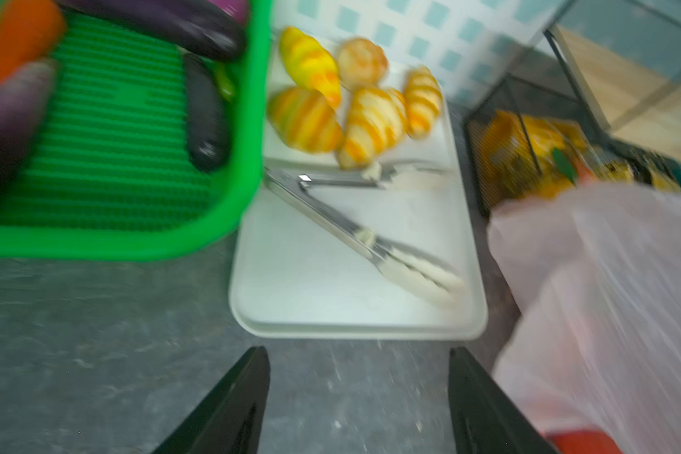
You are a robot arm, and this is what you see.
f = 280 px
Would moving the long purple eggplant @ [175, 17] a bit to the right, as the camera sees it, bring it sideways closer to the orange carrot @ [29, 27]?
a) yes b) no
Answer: b
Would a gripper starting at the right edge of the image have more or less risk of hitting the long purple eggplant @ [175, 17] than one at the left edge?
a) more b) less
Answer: b
